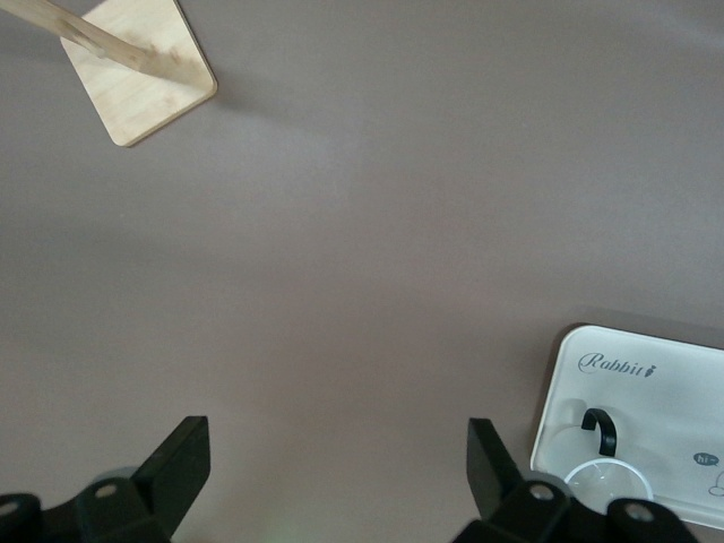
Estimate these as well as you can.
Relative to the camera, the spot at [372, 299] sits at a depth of 56.1 cm.
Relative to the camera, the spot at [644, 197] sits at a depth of 49.6 cm.
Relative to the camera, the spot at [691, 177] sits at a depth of 48.6 cm.
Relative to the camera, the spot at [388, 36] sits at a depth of 50.9 cm.
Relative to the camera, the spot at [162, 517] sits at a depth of 12.0 cm.
